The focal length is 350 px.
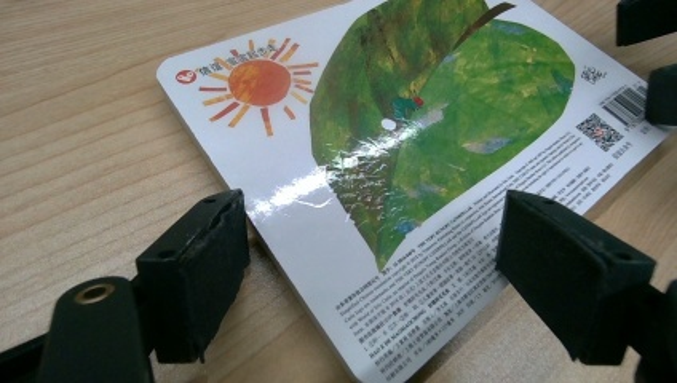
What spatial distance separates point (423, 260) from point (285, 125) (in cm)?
5.9

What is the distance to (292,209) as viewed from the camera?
96 mm

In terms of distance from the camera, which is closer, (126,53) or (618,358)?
(618,358)

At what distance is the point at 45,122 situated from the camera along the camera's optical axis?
0.385ft

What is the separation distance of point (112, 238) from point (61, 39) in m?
0.092

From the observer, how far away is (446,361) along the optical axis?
93 mm

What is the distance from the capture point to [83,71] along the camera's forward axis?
0.429 feet

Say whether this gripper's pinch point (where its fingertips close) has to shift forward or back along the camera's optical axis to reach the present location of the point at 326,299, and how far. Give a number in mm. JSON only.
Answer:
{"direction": "back", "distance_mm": 27}

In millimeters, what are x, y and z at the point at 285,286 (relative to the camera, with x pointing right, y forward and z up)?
(-15, 97, -26)

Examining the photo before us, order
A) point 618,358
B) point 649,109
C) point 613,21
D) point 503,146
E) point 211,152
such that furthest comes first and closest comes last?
point 613,21
point 649,109
point 503,146
point 211,152
point 618,358

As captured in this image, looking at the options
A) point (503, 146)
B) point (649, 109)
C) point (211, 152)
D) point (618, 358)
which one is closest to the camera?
point (618, 358)

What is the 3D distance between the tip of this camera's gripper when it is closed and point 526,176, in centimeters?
5.5

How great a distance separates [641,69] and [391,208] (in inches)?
7.89

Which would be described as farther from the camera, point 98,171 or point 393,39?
point 393,39

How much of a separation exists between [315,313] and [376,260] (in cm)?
2.1

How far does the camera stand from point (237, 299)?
0.100m

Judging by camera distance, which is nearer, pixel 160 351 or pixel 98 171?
pixel 160 351

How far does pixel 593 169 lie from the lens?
12.5 cm

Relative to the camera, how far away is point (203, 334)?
0.068m

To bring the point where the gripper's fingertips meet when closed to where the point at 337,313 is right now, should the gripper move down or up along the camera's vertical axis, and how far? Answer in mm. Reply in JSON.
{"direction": "down", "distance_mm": 23}

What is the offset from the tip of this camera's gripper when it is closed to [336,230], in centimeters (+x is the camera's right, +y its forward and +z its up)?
(-1.0, -1.8, -0.3)

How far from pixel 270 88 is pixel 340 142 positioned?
0.033 m

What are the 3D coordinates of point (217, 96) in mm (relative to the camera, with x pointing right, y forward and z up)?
(-39, 112, 31)

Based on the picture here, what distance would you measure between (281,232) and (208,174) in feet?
0.114

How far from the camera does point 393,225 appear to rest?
98 millimetres

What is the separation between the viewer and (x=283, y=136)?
0.352ft

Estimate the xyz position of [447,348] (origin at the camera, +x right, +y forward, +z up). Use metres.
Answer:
(0.029, 0.093, -0.042)
